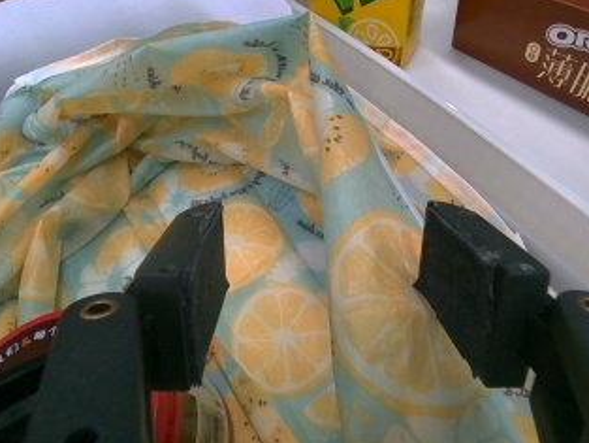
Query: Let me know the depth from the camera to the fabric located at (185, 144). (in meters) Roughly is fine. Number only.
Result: 0.23
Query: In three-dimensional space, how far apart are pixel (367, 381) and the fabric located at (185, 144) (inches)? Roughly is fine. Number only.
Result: 7
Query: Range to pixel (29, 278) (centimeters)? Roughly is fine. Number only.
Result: 19
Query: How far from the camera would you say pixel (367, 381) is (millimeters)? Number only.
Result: 91
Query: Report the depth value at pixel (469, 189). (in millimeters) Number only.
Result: 164
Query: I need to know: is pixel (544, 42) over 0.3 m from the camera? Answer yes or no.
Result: no
